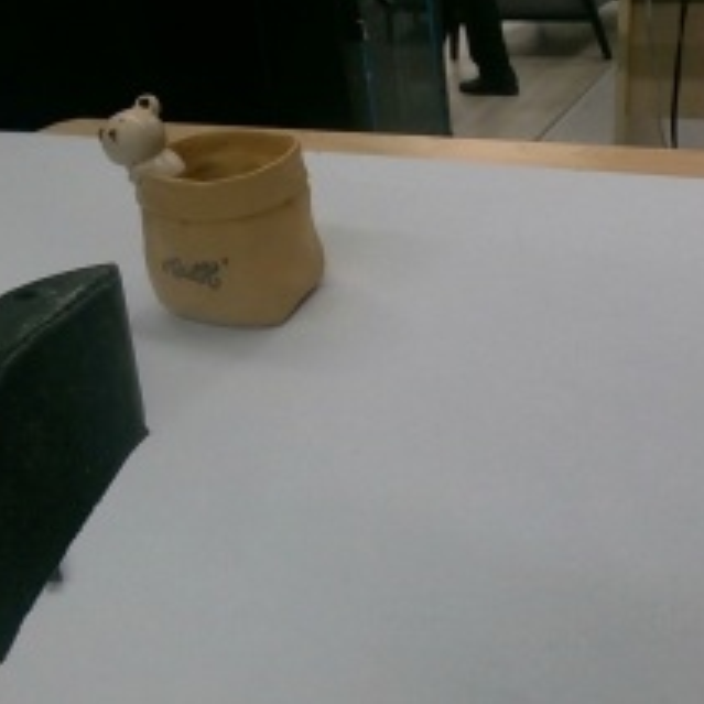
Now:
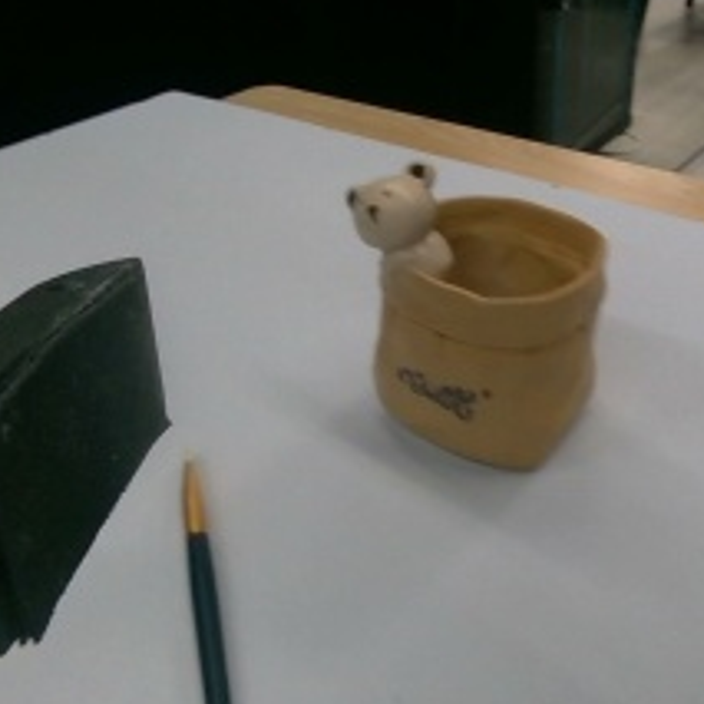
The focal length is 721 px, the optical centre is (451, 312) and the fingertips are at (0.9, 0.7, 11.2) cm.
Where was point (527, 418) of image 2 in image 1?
[259, 277]
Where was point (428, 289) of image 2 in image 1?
[164, 186]
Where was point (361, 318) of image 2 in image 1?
[135, 239]
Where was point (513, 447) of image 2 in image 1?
[257, 305]
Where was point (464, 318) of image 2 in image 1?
[194, 202]
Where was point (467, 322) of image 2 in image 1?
[197, 204]
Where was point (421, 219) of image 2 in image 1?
[150, 136]
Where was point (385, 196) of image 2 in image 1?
[119, 122]
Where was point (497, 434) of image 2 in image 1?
[241, 295]
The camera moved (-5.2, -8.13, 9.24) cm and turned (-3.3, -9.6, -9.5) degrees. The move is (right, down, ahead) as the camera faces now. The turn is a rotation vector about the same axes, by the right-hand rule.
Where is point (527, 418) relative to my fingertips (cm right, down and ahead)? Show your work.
In image 1: (259, 277)
Lens distortion: small
Corrected for the turn = (259, 277) rotated by (3.3, 9.6, 9.5) degrees = (394, 216)
Parallax in y = 216 - 418 = -202 px
Pixels from centre = 216 - 312 = -96 px
Depth = (focal length · move down - pixels from centre · move ahead) / parallax = (721 · (-8.13) - (-96) · 9.24) / (-202) = (-5861.73 - (-887.04)) / (-202) = -4974.69 / (-202) = 24.6 cm
Right of the camera = (x - centre x) · depth / focal length = (527 - 451) · 24.6 / 721 = 2.6 cm
Down from the camera = (y - centre y) · depth / focal length = (418 - 312) · 24.6 / 721 = 3.6 cm
Offset = (right, down, depth) - fingertips = (2.6, 3.6, 24.6) - (0.9, 0.7, 11.2) = (1.7, 2.9, 13.4) cm
If I closed now, would that point be between the fingertips? no
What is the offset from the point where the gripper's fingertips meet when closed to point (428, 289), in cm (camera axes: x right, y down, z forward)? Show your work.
In image 1: (164, 186)
Lens distortion: small
Corrected for the turn = (164, 186) rotated by (3.3, 9.6, 9.5) degrees = (320, 115)
Parallax in y = 115 - 289 = -174 px
Pixels from centre = 115 - 312 = -197 px
Depth = (focal length · move down - pixels from centre · move ahead) / parallax = (721 · (-8.13) - (-197) · 9.24) / (-174) = (-5861.73 - (-1820.28)) / (-174) = -4041.45 / (-174) = 23.2 cm
Right of the camera = (x - centre x) · depth / focal length = (428 - 451) · 23.2 / 721 = -0.7 cm
Down from the camera = (y - centre y) · depth / focal length = (289 - 312) · 23.2 / 721 = -0.7 cm
Offset = (right, down, depth) - fingertips = (-0.7, -0.7, 23.2) - (0.9, 0.7, 11.2) = (-1.6, -1.4, 12.0) cm
If I closed now, would that point be between the fingertips? no
